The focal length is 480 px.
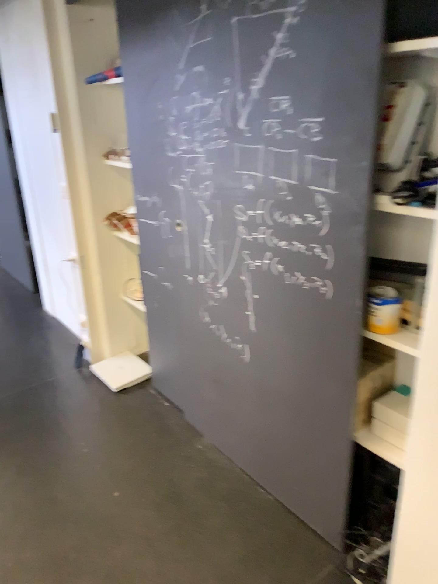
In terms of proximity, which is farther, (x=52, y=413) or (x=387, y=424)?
(x=52, y=413)

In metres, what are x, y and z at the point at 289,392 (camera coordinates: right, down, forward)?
(0.26, 0.39, 1.76)

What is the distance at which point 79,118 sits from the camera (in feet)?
8.48

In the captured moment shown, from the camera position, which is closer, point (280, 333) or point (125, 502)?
point (280, 333)

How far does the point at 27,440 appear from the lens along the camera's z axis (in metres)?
2.39

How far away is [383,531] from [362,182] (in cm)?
128

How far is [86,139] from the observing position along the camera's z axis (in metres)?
2.63

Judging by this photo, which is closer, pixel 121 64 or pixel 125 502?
pixel 125 502

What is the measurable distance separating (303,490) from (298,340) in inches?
24.3

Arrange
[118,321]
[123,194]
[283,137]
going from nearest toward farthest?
[283,137] < [123,194] < [118,321]

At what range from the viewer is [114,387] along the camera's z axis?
2785 mm

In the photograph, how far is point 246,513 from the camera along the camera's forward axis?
193 cm

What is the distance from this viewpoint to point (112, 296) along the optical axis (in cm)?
298

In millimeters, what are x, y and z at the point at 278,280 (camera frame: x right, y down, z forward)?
(207, -17, 1661)

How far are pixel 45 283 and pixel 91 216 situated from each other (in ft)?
4.15

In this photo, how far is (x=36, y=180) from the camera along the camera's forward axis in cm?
344

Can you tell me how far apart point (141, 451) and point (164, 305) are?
2.32ft

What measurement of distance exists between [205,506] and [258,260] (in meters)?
1.04

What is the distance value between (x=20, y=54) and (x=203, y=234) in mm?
2053

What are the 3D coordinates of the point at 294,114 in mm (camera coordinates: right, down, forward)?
(224, -504, 1420)

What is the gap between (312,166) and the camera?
1414 mm

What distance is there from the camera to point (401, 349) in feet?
4.69

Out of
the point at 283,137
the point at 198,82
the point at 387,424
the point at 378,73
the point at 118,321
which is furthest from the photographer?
the point at 118,321
